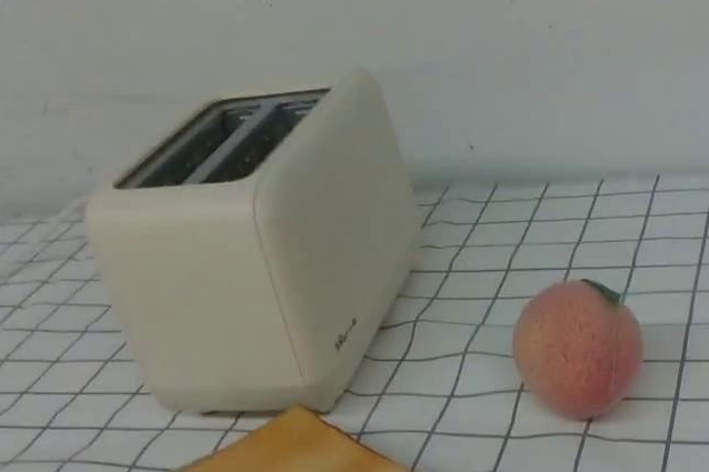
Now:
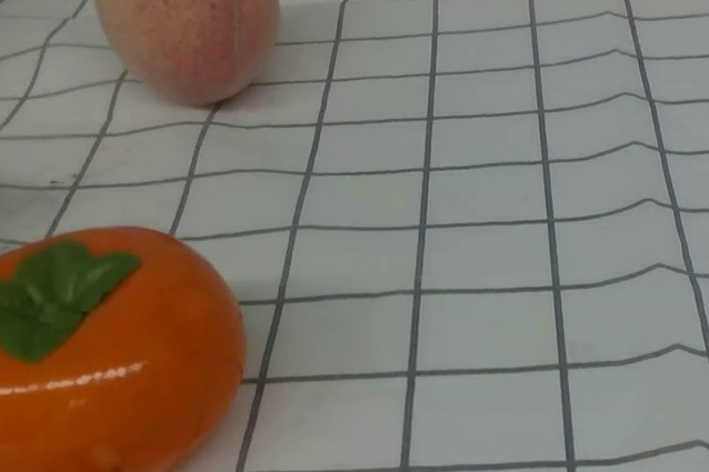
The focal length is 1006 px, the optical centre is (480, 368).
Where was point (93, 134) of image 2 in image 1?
[501, 436]
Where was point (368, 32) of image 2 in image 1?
[708, 355]
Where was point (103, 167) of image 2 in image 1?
[509, 466]
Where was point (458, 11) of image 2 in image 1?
out of view
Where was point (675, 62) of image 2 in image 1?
out of view
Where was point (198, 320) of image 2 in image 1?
out of view
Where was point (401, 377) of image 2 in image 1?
out of view
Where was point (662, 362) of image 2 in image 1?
out of view
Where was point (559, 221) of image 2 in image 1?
out of view
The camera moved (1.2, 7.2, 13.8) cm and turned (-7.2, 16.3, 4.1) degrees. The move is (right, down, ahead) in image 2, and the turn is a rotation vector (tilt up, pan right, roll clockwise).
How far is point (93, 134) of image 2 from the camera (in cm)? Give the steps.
In image 1: (501, 436)
Lens distortion: small
Corrected for the turn = (501, 436) rotated by (7.2, -16.3, -4.1) degrees = (209, 318)
Parallax in y = 318 - 134 = 184 px
Pixels from centre = 318 - 368 = -50 px
Depth = (focal length * move down - pixels from centre * move ahead) / parallax = (1006 * 7.2 - (-50) * 13.8) / 184 = (7243.2 - (-690)) / 184 = 7933.2 / 184 = 43.1 cm
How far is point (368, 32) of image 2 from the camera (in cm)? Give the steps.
In image 1: (708, 355)
Lens distortion: small
Corrected for the turn = (708, 355) rotated by (7.2, -16.3, -4.1) degrees = (413, 223)
Parallax in y = 223 - 32 = 191 px
Pixels from centre = 223 - 368 = -145 px
Depth = (focal length * move down - pixels from centre * move ahead) / parallax = (1006 * 7.2 - (-145) * 13.8) / 191 = (7243.2 - (-2001)) / 191 = 9244.2 / 191 = 48.4 cm
